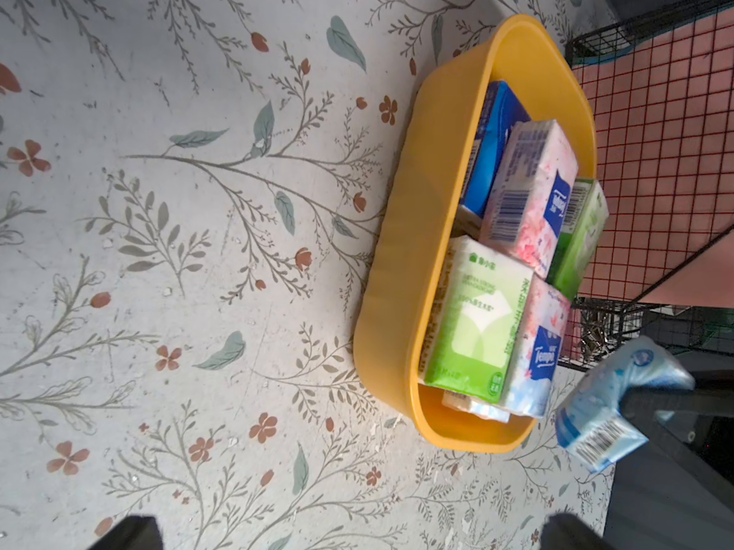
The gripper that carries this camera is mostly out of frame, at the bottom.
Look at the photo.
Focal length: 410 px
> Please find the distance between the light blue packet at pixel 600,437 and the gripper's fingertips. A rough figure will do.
8 inches
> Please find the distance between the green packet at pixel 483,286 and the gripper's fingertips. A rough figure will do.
5 inches
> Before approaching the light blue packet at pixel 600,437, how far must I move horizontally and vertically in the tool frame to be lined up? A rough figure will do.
6 inches right, 3 inches down
